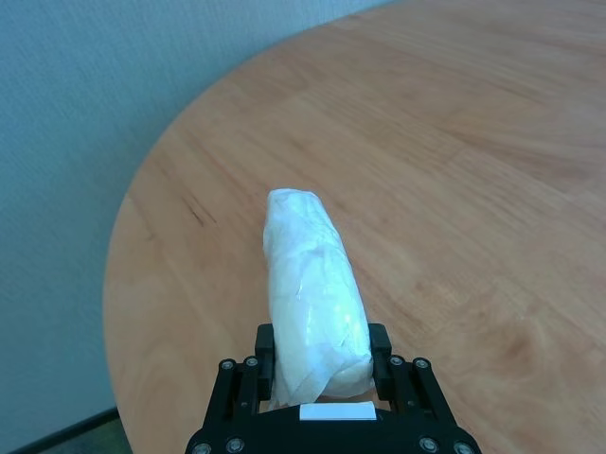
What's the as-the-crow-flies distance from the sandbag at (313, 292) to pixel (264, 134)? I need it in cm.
about 20.4 cm
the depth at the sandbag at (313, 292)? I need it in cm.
about 16.5 cm
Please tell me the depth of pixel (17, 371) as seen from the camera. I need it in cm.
about 71.6 cm
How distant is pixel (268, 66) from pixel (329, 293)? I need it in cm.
about 33.1 cm
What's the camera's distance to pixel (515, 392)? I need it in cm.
about 16.9 cm
